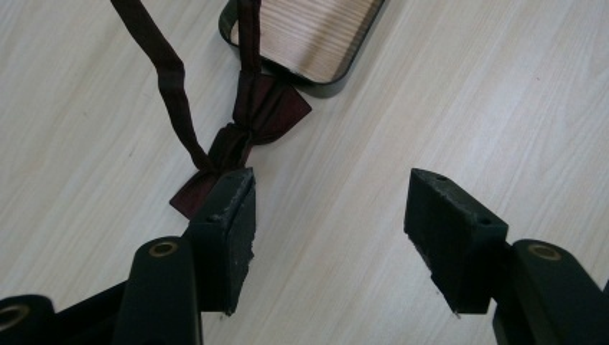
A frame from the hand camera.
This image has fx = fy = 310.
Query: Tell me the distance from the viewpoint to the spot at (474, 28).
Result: 0.235 m.
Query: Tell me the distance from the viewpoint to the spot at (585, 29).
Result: 0.230 m.
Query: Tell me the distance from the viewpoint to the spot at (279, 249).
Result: 0.226 m.
